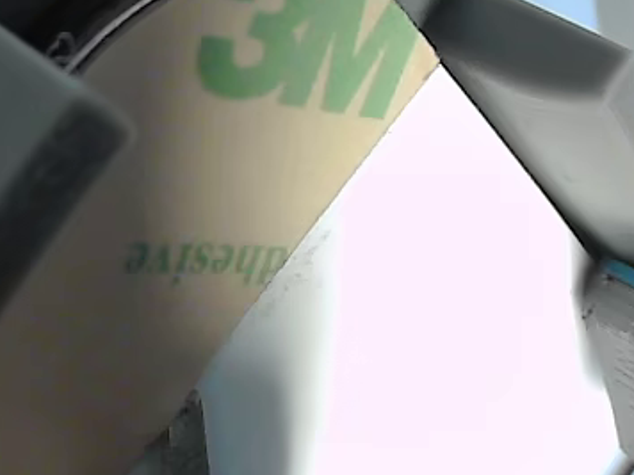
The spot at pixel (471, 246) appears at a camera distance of one hundred thirty-four millimetres.
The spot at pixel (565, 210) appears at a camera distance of one hundred forty-four millimetres.
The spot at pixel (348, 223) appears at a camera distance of one hundred nineteen millimetres.
